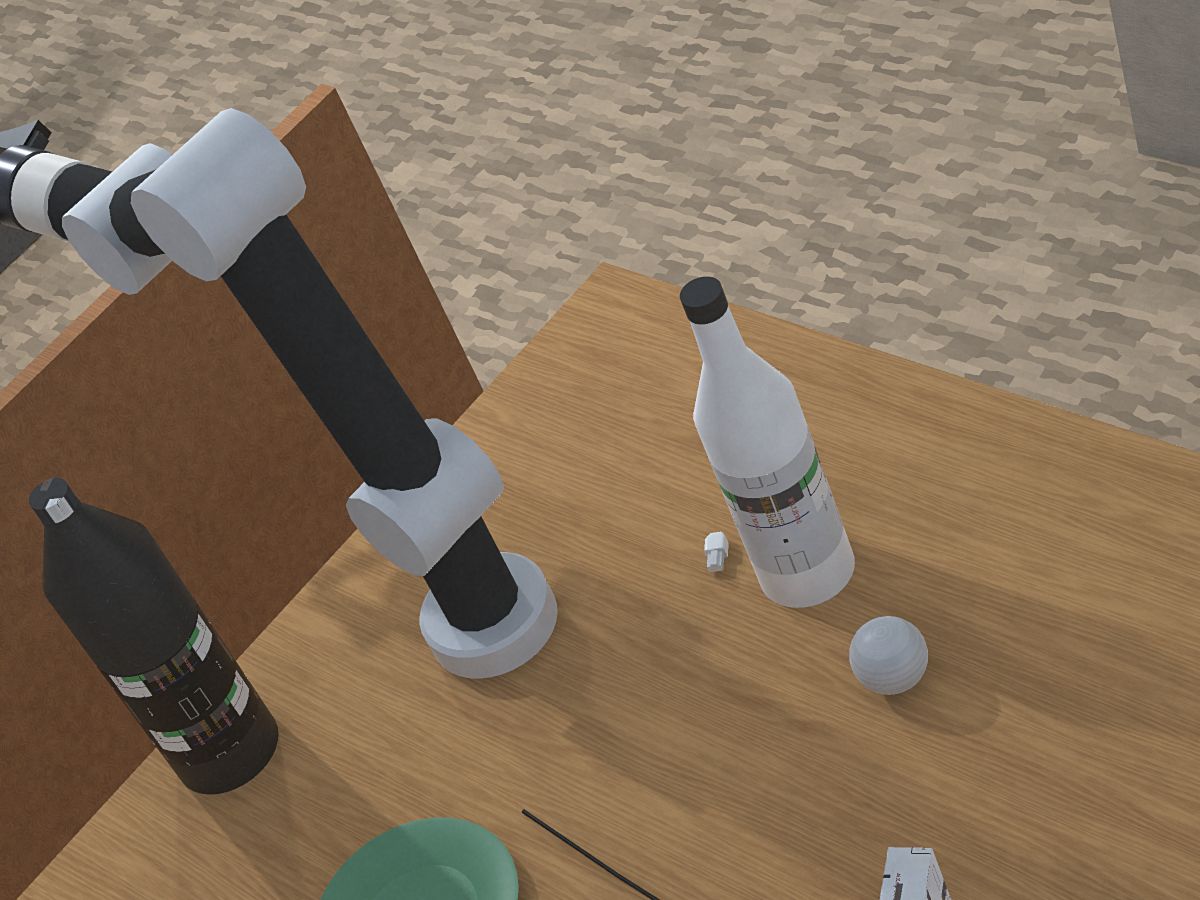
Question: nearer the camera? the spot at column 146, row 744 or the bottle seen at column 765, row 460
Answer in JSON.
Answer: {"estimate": "bottle seen at column 765, row 460"}

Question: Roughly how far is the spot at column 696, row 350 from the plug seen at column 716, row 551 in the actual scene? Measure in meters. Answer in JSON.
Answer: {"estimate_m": 0.25}

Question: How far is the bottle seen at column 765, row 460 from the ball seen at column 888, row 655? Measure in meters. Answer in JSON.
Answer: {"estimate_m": 0.16}

